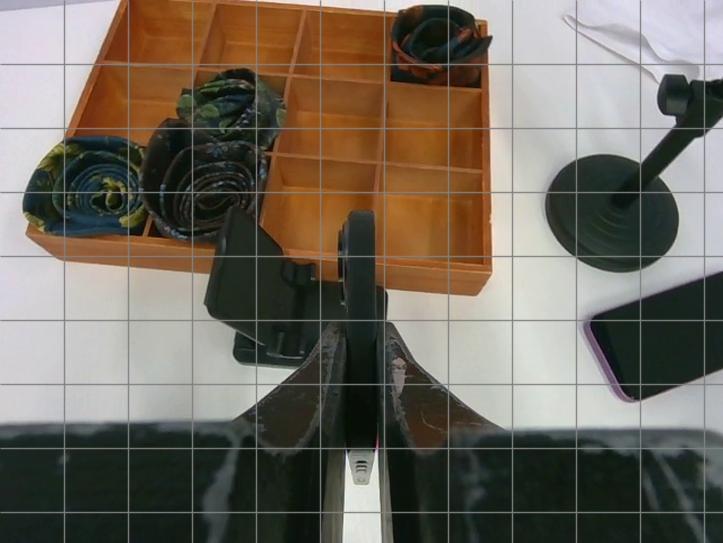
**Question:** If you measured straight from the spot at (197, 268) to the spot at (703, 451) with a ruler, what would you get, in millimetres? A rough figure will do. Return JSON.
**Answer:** {"result_mm": 391}

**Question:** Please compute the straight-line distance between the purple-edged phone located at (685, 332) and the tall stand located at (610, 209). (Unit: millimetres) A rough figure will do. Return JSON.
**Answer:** {"result_mm": 115}

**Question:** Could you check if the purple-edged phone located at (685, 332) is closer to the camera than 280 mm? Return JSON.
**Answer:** {"result": false}

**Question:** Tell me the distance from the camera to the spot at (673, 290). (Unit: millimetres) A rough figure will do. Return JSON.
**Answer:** {"result_mm": 390}

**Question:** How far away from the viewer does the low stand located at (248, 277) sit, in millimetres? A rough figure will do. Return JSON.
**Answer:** {"result_mm": 294}

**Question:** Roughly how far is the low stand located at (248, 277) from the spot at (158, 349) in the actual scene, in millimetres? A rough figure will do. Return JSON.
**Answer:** {"result_mm": 133}

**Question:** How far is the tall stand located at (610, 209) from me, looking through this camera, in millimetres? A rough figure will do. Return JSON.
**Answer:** {"result_mm": 407}

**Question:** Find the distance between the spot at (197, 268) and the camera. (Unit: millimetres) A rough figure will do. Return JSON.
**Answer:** {"result_mm": 393}

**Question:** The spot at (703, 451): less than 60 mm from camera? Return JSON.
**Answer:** {"result": true}

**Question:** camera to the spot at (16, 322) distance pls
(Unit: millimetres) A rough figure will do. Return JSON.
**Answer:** {"result_mm": 383}

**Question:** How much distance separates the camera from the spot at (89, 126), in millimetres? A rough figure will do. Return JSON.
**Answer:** {"result_mm": 418}

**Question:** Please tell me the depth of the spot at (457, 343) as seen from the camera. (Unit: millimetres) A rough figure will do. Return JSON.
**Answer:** {"result_mm": 380}

